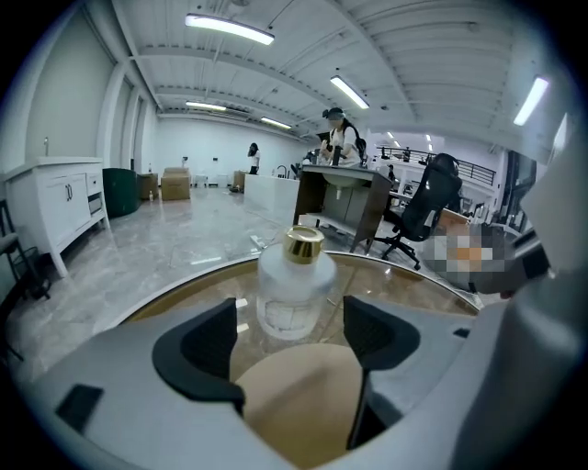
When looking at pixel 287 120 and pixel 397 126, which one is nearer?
pixel 397 126

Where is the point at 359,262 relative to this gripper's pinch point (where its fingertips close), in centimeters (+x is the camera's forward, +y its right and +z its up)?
(20.8, 15.5, -2.3)

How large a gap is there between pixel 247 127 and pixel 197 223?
509.0 cm

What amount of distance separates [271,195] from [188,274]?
1.893 meters

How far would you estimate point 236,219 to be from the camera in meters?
1.724

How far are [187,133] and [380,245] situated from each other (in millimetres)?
6222

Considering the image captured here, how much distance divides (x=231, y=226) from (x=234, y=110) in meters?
4.613

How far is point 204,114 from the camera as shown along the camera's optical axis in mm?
3333

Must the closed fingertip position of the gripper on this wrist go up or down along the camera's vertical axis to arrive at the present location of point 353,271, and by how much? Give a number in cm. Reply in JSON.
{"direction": "down", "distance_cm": 4.4}

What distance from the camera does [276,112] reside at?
3.780 meters

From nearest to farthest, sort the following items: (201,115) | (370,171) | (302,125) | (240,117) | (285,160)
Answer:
(370,171)
(201,115)
(240,117)
(302,125)
(285,160)

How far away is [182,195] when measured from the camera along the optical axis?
2.361 m

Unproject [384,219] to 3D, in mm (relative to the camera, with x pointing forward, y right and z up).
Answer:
(1350, 992, 131)

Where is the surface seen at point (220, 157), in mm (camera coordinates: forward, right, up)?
(4481, -2692, 2785)

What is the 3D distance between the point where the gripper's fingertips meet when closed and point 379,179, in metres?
1.128

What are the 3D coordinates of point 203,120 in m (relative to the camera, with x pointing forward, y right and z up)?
(3.584, -3.150, 3.919)

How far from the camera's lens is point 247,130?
14.984 ft

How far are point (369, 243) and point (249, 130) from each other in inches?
228.31

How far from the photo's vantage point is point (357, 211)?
1444 millimetres

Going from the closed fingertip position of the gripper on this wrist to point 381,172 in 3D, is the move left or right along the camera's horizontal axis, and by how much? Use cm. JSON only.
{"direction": "right", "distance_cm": 75.7}

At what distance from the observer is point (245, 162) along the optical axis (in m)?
5.042

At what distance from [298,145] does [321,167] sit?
5649mm

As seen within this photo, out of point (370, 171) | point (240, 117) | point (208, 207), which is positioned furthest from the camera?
point (240, 117)

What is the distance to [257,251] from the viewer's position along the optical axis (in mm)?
1097

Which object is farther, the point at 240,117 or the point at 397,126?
the point at 240,117

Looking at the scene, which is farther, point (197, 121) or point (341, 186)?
point (197, 121)

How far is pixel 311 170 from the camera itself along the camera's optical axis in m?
1.300
